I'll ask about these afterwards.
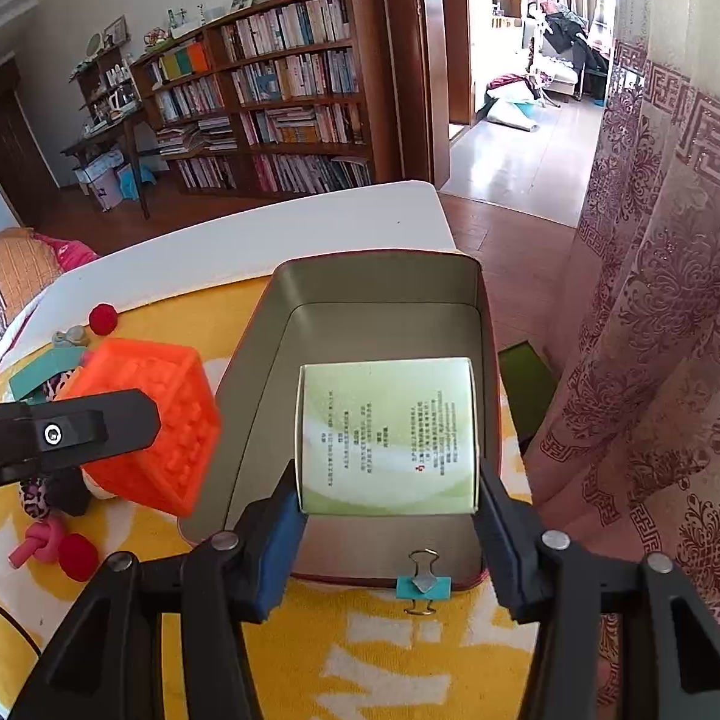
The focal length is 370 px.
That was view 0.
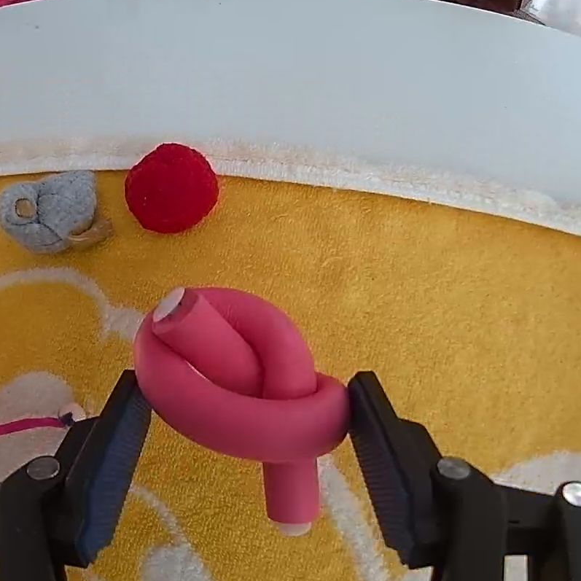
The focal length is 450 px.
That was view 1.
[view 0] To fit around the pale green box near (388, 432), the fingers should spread 5.1 cm.
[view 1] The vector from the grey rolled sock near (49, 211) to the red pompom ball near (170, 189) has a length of 5.8 cm.
